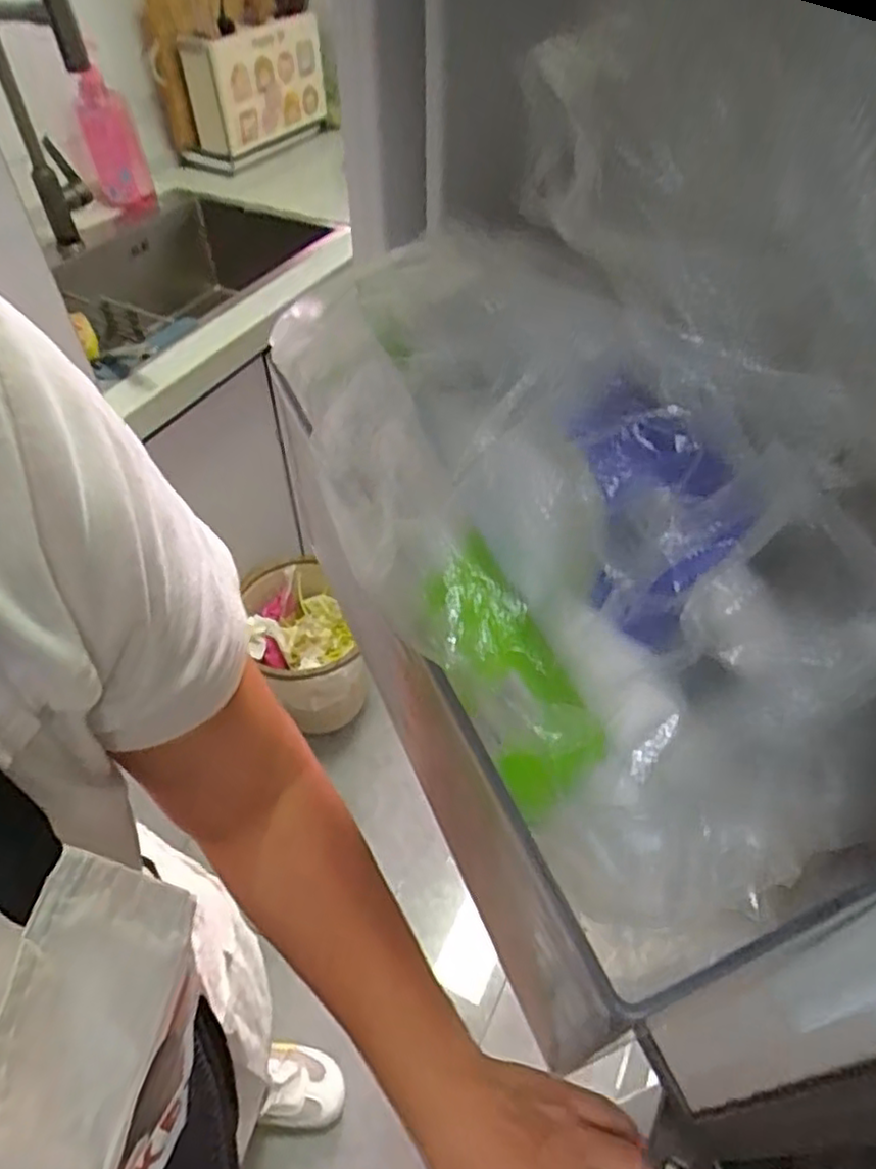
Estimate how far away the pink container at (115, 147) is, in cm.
129.9
